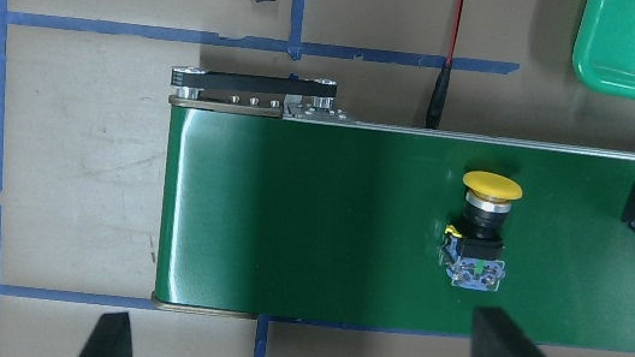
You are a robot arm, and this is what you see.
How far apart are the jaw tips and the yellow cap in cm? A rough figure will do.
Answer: around 27cm
